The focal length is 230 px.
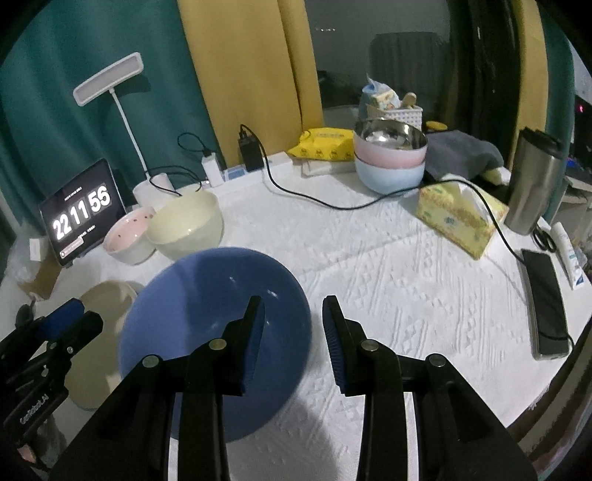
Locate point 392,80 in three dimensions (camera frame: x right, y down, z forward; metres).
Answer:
(0.413, -0.671, 0.707)

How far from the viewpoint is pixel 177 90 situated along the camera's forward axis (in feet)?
1.153

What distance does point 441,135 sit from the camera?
1.193 feet

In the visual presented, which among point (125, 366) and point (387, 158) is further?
point (387, 158)

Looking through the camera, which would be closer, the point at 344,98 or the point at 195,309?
the point at 195,309

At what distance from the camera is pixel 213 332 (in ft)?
0.706

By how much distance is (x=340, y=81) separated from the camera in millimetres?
607

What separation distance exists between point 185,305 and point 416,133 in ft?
1.293

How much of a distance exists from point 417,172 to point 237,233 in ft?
0.946

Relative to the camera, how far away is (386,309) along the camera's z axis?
8.49 inches

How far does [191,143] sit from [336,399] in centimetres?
52.2

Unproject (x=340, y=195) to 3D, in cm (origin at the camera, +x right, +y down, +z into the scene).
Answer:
(8.0, -7.7, 37.0)

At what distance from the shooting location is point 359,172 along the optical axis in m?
0.335

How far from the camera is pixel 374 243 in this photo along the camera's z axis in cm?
28.2

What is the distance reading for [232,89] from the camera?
14.00 inches

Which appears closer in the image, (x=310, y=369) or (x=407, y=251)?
(x=310, y=369)

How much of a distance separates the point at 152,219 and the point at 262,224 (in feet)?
0.578

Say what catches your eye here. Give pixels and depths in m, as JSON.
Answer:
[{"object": "white worktop", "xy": [407, 281], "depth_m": 0.233}]
